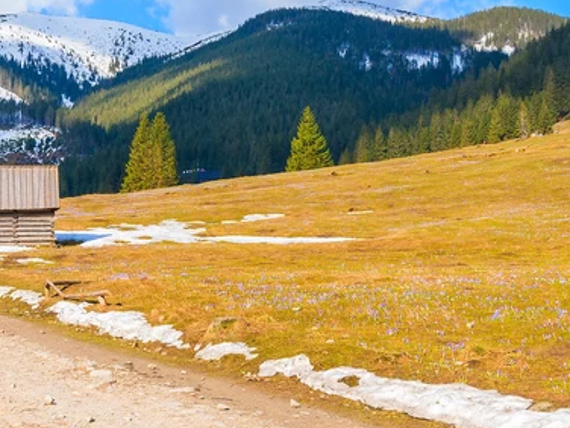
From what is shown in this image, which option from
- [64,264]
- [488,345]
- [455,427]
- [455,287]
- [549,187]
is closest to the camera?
[455,427]

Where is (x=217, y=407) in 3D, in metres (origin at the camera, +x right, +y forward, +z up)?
(-1.29, 12.88, -3.55)

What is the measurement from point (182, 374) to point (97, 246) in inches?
1502

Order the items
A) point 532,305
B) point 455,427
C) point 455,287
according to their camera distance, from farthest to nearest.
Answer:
point 455,287
point 532,305
point 455,427

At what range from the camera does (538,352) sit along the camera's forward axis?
51.8ft

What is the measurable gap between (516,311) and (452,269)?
39.3 ft

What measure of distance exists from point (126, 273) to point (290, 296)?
12745 mm

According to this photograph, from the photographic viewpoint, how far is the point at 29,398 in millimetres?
13049

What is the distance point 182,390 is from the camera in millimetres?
14147

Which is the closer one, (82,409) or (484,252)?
(82,409)

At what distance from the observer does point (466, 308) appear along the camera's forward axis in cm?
2057

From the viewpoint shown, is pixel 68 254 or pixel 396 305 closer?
pixel 396 305

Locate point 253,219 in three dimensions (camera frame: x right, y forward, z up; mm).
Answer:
(-3355, 69742, -577)

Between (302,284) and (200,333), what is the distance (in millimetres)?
9694

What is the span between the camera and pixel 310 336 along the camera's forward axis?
699 inches

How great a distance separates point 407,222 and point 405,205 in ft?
36.8

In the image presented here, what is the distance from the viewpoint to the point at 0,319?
23.3 metres

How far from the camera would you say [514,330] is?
58.5ft

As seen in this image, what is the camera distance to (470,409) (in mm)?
12350

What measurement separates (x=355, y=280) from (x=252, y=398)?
15.2 m

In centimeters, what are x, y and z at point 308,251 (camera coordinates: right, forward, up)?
(130, 4547, -240)

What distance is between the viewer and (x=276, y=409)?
13024 millimetres

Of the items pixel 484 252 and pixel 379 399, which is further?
pixel 484 252
